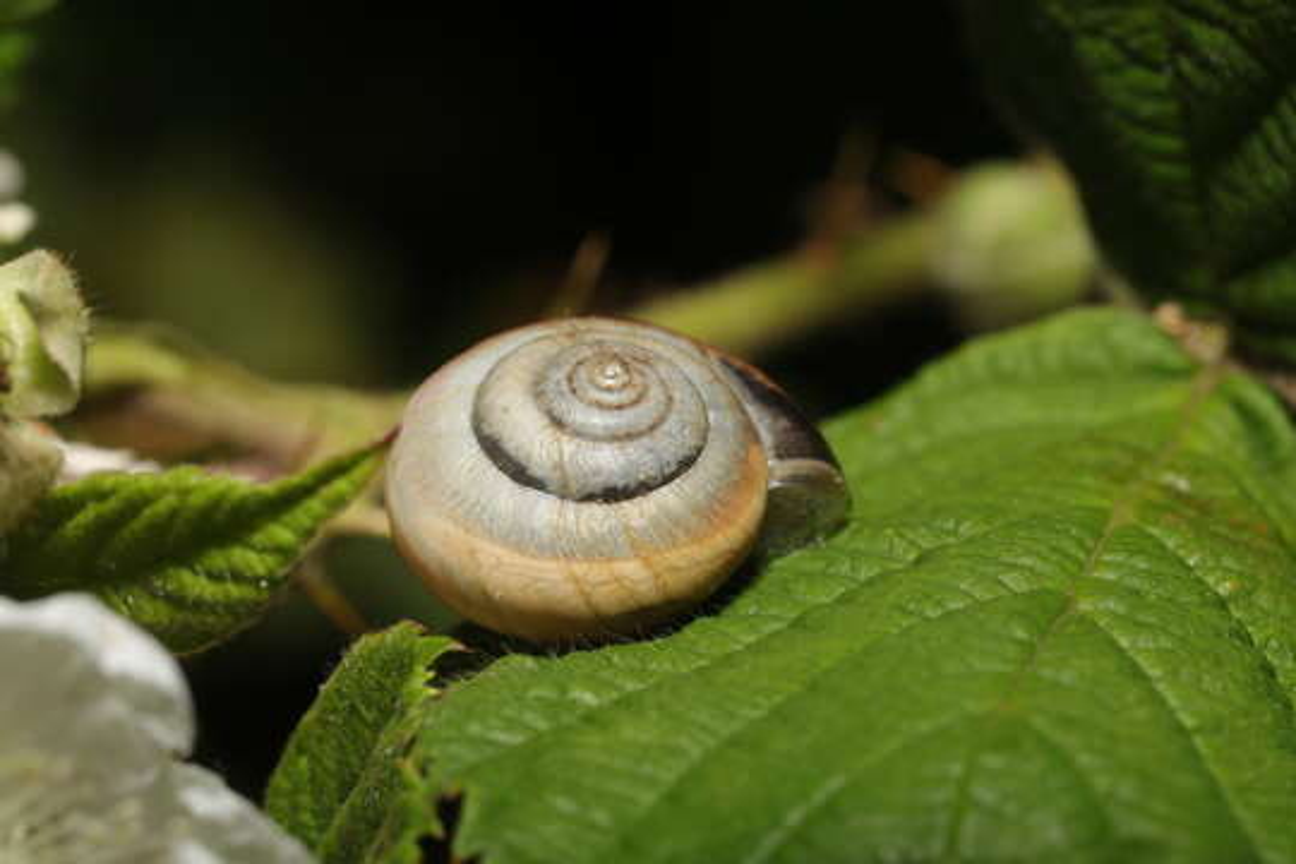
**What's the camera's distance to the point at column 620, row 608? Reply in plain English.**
The z-distance from the camera to the point at column 620, row 608 is 0.07 metres.

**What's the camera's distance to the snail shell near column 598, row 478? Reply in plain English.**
The z-distance from the camera to the snail shell near column 598, row 478 is 0.07 metres.

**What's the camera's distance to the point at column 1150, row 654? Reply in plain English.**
The z-distance from the camera to the point at column 1150, row 654 is 0.07 metres.

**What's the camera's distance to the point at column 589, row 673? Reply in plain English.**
The z-distance from the camera to the point at column 589, row 673 is 0.07 metres.

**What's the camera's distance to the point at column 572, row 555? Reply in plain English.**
The z-distance from the camera to the point at column 572, row 555 is 0.07 metres.

